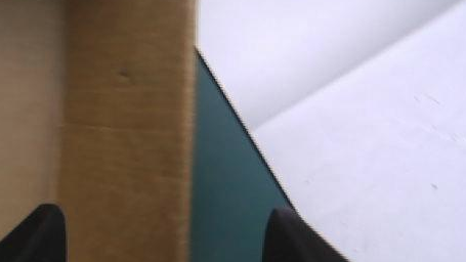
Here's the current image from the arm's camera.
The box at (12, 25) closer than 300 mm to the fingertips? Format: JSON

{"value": true}

